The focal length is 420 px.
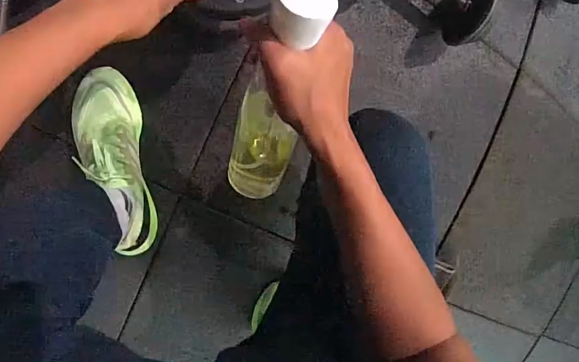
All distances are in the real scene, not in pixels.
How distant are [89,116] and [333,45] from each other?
0.41 meters

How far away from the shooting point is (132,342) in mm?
721

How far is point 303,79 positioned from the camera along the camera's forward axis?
0.33 m

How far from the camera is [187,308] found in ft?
2.35

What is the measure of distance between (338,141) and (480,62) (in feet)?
1.81

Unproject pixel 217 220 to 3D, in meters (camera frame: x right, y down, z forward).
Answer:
(-0.121, 0.067, 0.700)

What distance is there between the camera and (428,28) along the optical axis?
70.1 cm

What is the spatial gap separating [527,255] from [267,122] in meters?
0.76

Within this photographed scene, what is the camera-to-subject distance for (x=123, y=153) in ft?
1.87

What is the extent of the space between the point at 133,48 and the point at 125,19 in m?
0.35

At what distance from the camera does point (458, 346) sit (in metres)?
0.34

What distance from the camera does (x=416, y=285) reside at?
366 mm

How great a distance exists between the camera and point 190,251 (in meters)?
0.70

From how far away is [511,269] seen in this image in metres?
0.85

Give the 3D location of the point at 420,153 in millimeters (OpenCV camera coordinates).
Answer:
(244, -50, 748)

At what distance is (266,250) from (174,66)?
0.34 meters

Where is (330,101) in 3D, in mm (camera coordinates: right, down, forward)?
(35, -65, 339)
